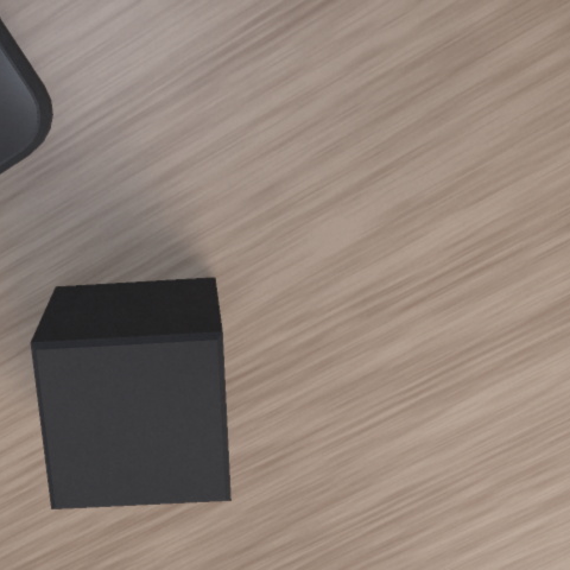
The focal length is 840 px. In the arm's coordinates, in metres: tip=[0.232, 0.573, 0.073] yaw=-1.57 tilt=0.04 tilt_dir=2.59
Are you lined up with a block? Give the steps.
Block: at (133, 394)
Going straight down, the gripper lands at: (249, 379)
Offset right in the picture ≈ -0.024 m
Offset up in the picture ≈ 0.011 m
Picture right, in the arm's axes = (cos(yaw), sin(yaw)) = (cos(-1.57), sin(-1.57)) = (0.001, -1.000)
Picture up, in the arm's axes = (-sin(yaw), cos(yaw)) = (1.000, 0.001)
Move = offset right * picture right + offset up * picture up = -0.024 * (0.001, -1.000) + 0.011 * (1.000, 0.001) = (0.011, 0.024) m
Target = tip + move = (0.232, 0.573) + (0.011, 0.024) = (0.243, 0.597) m
Distance to move = sqrt(0.011^2 + 0.024^2) = 0.026 m
Lined up (within 0.02 m)? 0.026 >= 0.02, so no
